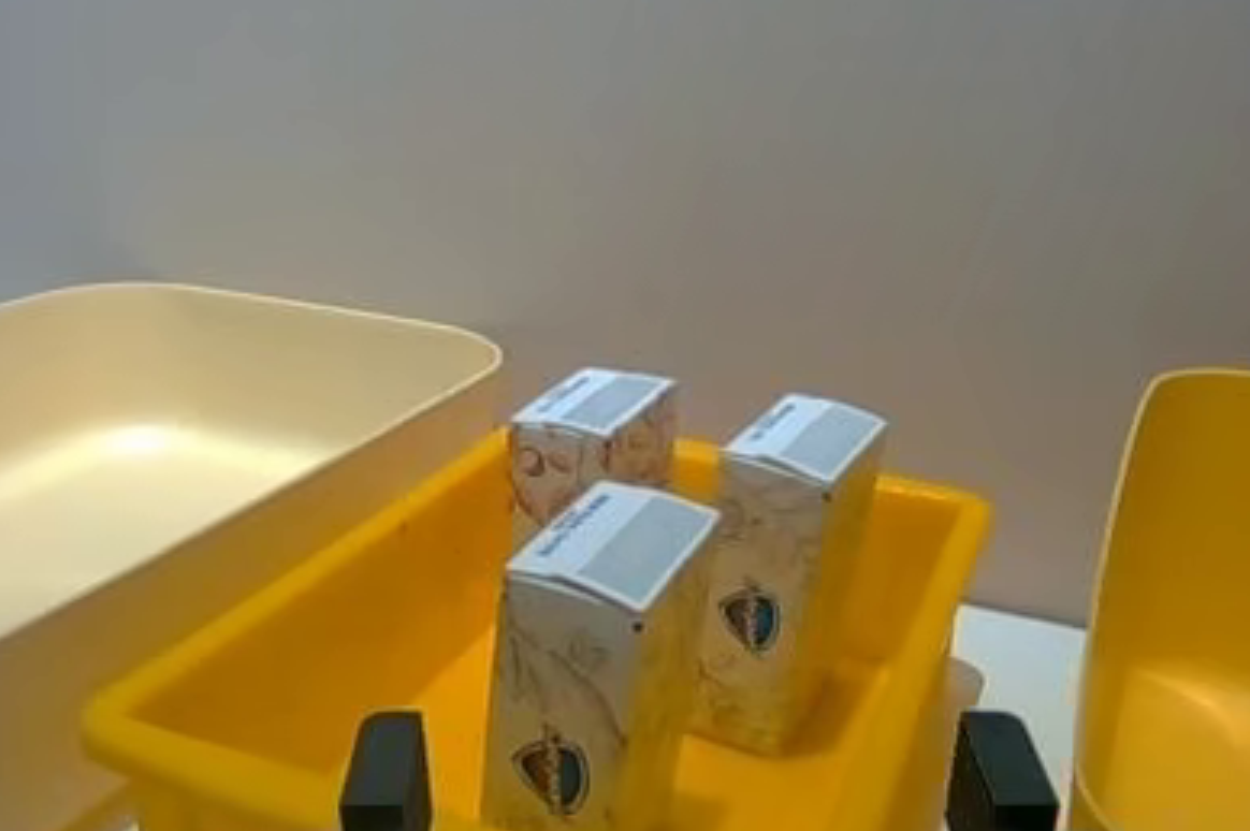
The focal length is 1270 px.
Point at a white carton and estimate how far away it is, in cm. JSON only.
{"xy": [807, 458], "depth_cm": 36.4}
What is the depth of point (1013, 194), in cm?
45.5
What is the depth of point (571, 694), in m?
0.29
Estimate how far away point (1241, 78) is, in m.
0.41
